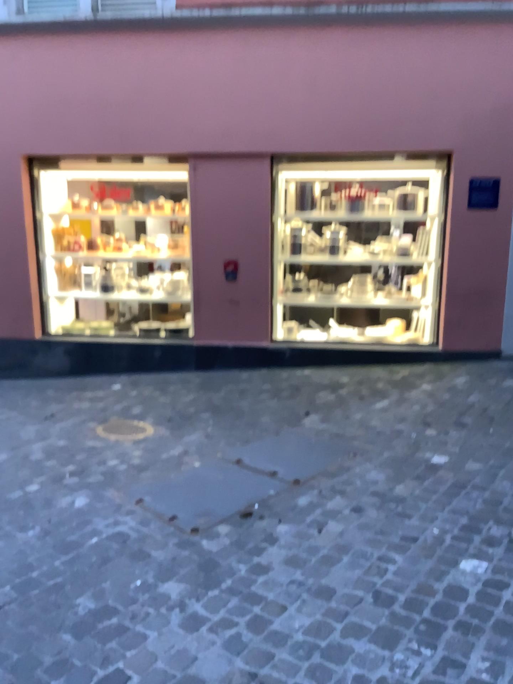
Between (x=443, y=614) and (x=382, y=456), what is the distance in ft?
5.08

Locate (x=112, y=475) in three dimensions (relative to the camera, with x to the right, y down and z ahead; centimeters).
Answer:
(-85, 84, 340)

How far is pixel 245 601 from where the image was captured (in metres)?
2.09

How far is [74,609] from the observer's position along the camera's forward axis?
211 cm

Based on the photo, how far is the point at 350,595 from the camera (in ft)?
6.82

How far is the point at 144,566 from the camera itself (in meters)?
2.37

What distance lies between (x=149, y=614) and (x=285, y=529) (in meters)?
0.79

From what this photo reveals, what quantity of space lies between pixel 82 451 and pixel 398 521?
2199 millimetres

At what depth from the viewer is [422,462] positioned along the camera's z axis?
3.32m

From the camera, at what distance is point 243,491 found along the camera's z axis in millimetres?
3094

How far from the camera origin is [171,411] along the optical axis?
4.77m

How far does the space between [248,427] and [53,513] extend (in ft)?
5.36

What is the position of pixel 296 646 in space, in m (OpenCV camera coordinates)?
(0.13, 0.99, 1.82)

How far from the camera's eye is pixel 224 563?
237 centimetres

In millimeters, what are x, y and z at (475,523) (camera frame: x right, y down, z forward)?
(980, 842, 2551)

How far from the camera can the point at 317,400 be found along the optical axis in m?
4.80
